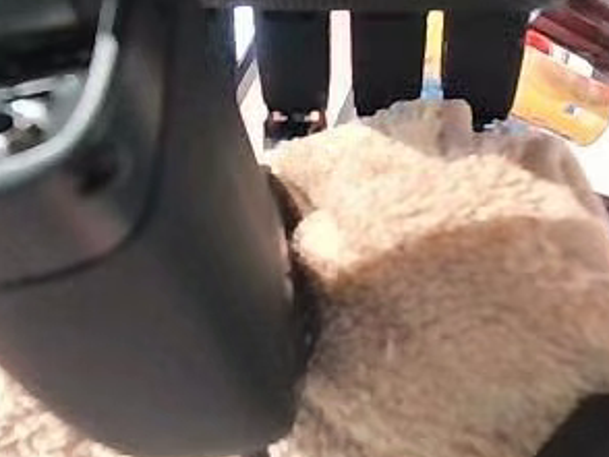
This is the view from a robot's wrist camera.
Am I right that the spot at pixel (396,280) is closer to the camera than the spot at pixel (117,329), or not? Return a boolean.
Answer: false
What's the 3D distance the spot at pixel (595,251) to the spot at pixel (502,249)? [cm]
Answer: 1.6
Can you measure the spot at pixel (117,329) to the spot at pixel (164,249)? [cm]
Answer: 1.2
Can you tell if the spot at pixel (156,309) is closer to the camera than the spot at pixel (502,249)? Return a boolean.
Answer: true
If I drew a straight line from the spot at pixel (262,201) to the spot at pixel (156,309), how long would it be? [cm]
Answer: 1.9
